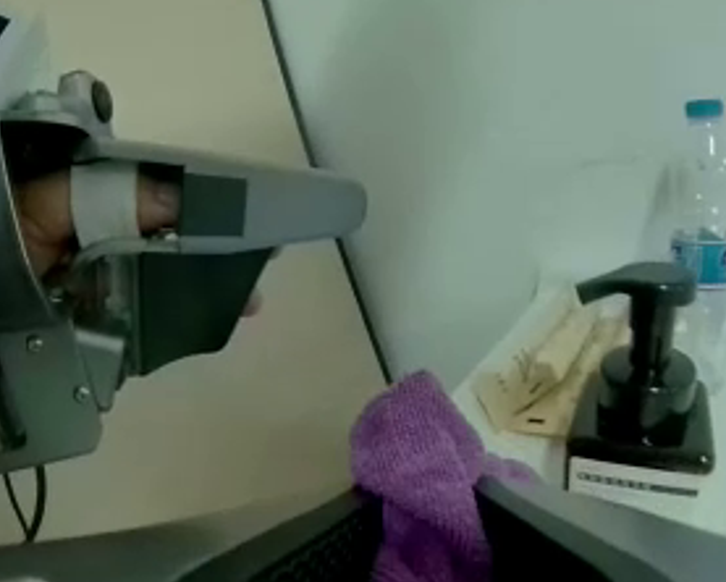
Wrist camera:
> How far into the scene is the soap dispenser at pixel column 646, row 389, counting from the camera? Give it in cm. Digits only.
13.5
> Need depth of the spot at column 556, row 6 from the camera. Give it in cm. Digits only.
33.1
> What's the distance to the spot at column 378, row 64 from the camera position? Give it in cm. Digits only.
50.0
> need distance the spot at column 556, row 6 to the soap dispenser at pixel column 646, row 389
Give it in cm. Digits only.
40.7
> What's the depth to the spot at column 711, row 234? Give it in cm. Digits only.
25.0
